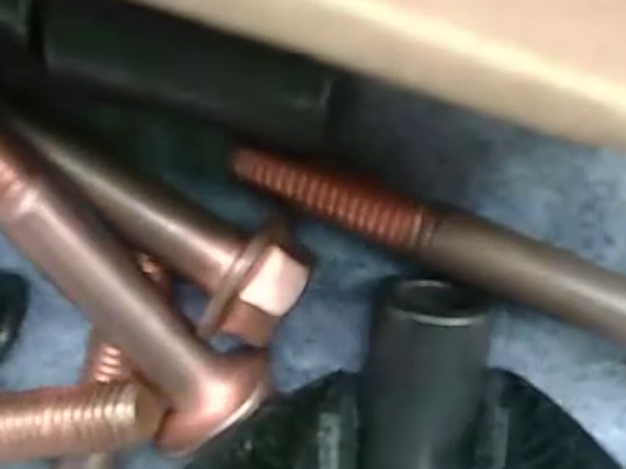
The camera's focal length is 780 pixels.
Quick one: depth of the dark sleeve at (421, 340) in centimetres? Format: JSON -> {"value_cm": 10.4}
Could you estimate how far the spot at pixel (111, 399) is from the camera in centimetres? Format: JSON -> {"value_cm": 11.7}
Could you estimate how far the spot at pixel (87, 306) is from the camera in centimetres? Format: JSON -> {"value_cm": 11.1}
